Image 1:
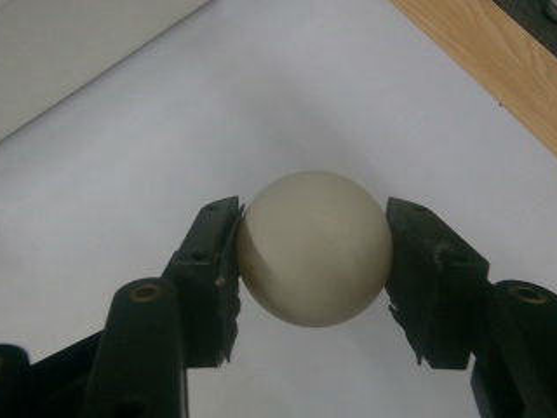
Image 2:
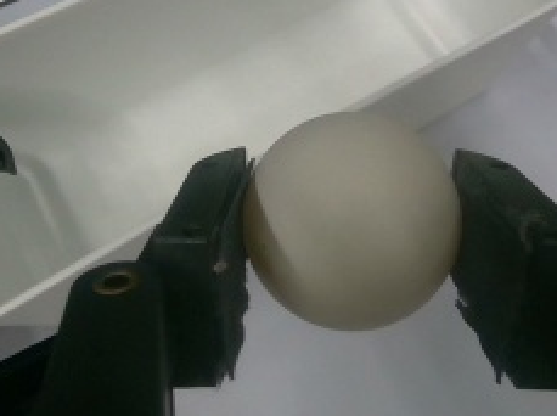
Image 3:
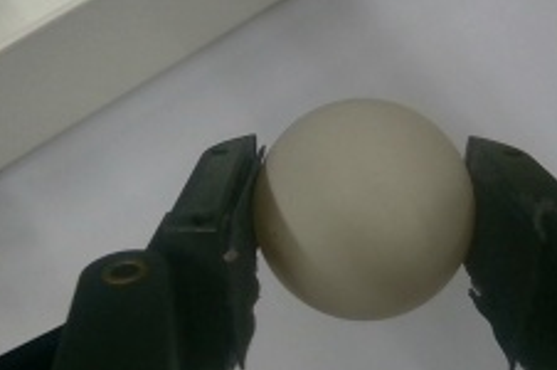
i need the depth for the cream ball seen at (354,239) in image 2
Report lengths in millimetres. about 88 mm
